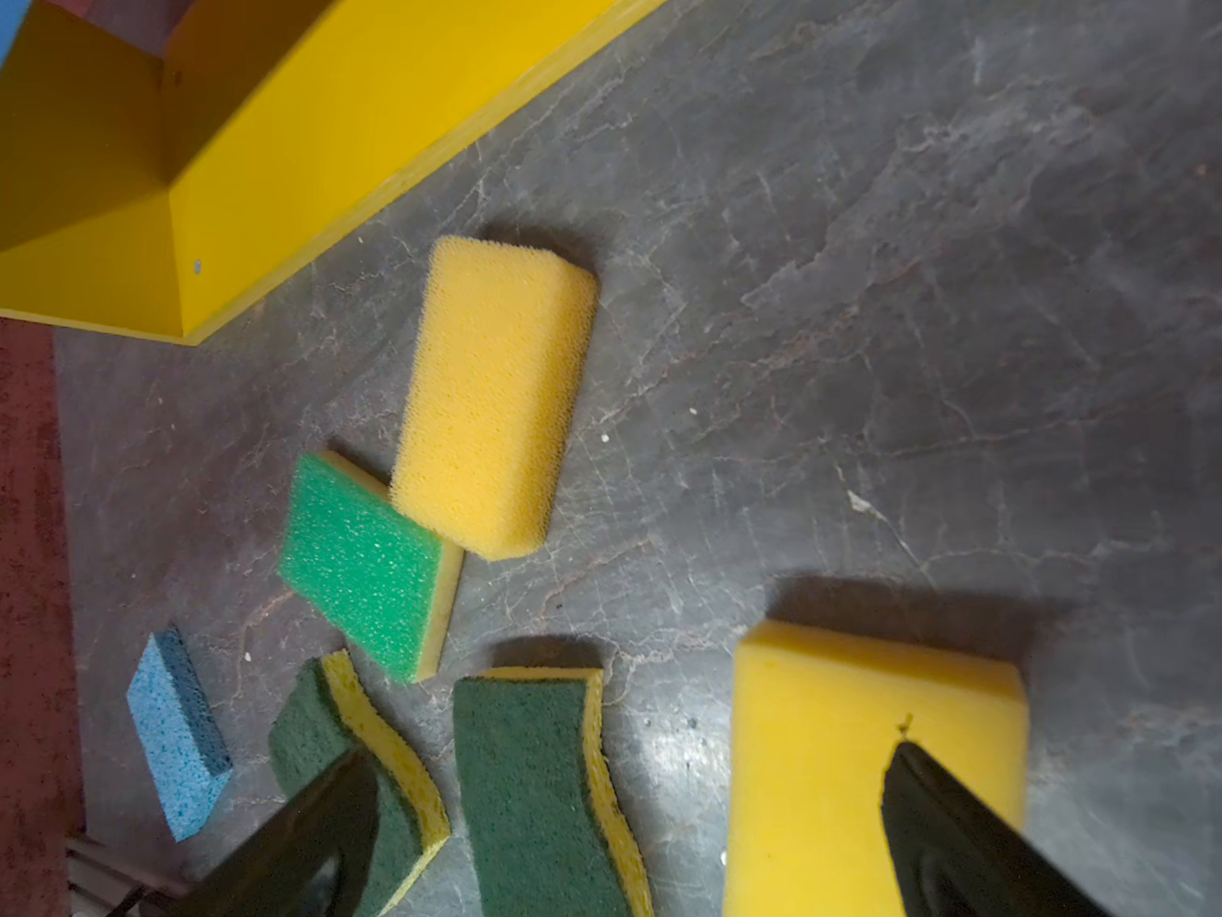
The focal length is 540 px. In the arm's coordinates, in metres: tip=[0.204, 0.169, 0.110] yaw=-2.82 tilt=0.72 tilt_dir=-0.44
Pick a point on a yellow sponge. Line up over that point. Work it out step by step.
Yellow sponge: pixel (822, 754)
Spot straight below the gripper: (759, 668)
Offset right in the image ~ 0.017 m
Offset up in the image ~ -0.019 m
Image right, in the arm's axes = (cos(yaw), sin(yaw)) = (cos(-2.82), sin(-2.82)) = (-0.949, -0.316)
Image up, in the arm's axes = (-sin(yaw), cos(yaw)) = (0.316, -0.949)
Move = offset right * image right + offset up * image up = 0.017 * (-0.949, -0.316) + (-0.019) * (0.316, -0.949) = (-0.022, 0.013) m
Goal = tip + move = (0.204, 0.169) + (-0.022, 0.013) = (0.182, 0.182) m
Length of the move = sqrt((-0.022)**2 + 0.013**2) = 0.026 m
Lined up before the move (within 0.02 m)? 0.026 >= 0.02, so no
